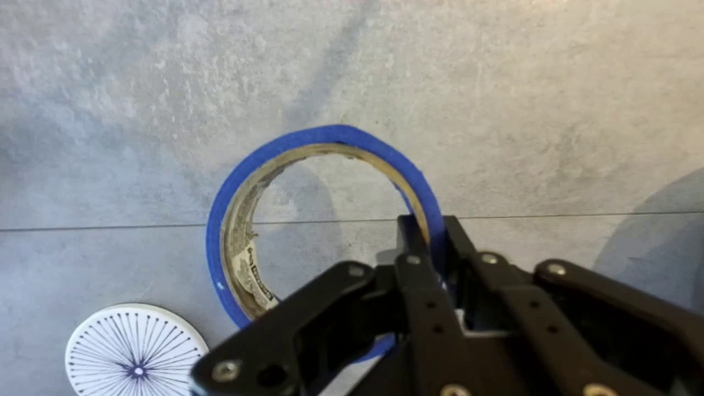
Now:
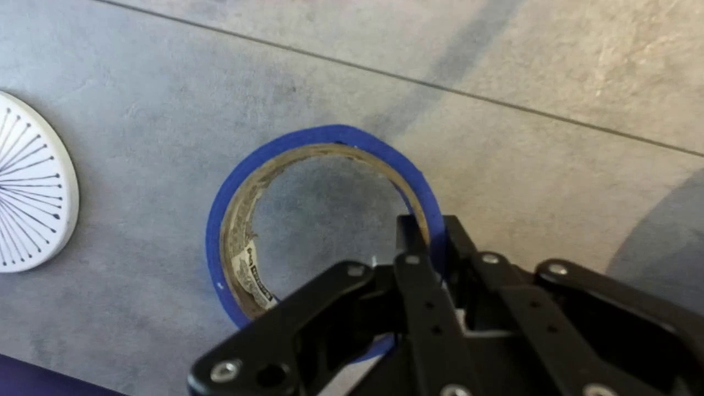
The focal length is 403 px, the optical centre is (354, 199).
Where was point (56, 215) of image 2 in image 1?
hidden
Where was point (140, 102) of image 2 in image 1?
hidden
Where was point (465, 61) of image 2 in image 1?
[458, 198]
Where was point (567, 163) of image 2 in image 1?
[540, 240]
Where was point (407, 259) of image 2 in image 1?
on the gripper
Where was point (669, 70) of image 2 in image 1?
[586, 171]
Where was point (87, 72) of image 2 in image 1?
[194, 273]
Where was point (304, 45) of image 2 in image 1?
[349, 215]
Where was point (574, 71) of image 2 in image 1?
[529, 186]
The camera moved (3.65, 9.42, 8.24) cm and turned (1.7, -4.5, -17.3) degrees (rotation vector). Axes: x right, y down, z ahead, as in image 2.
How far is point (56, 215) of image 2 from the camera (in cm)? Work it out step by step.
Match in image 1: hidden, so can't triangulate
Depth: about 22.5 cm
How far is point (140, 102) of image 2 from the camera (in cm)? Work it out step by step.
Match in image 1: hidden, so can't triangulate
Depth: about 21.0 cm
